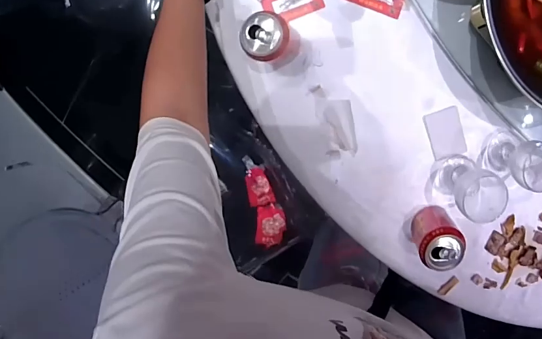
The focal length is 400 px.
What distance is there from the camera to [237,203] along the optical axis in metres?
1.176

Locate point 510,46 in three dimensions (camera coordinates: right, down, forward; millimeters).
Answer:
(280, -133, 389)

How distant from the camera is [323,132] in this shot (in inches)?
22.92

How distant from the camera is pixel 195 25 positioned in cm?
44.2

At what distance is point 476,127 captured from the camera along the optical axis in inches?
21.48

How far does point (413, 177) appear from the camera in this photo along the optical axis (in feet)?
1.901

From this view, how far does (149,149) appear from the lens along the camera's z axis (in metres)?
0.342

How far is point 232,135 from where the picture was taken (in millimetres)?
1067

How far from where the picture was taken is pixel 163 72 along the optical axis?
387 millimetres

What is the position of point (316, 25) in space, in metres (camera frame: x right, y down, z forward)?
(0.067, -0.211, 0.559)

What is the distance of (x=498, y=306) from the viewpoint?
596 millimetres

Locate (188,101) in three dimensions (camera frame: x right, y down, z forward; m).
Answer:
(-0.083, -0.066, 0.391)
